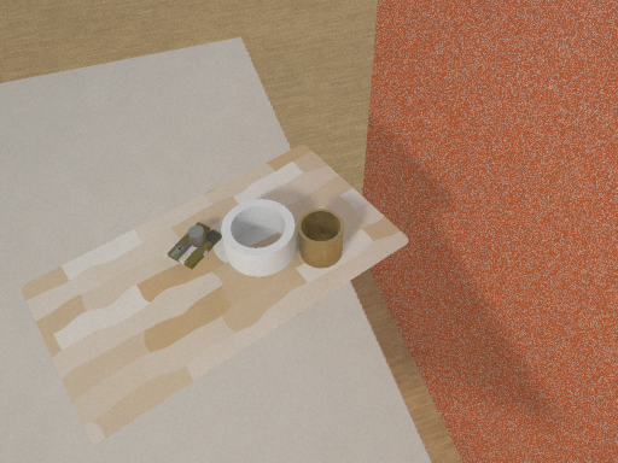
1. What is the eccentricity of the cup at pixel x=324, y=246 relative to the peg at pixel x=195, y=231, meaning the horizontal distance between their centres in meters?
0.178 m.
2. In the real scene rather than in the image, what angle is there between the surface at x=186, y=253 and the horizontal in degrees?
1 deg.
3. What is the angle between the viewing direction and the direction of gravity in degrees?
39 deg.
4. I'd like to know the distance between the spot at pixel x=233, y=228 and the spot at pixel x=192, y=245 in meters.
0.067 m.
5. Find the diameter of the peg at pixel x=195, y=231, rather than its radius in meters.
0.022 m.
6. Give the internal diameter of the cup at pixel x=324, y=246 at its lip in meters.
0.054 m.
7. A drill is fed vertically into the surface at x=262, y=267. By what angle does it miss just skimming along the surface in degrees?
0 deg.
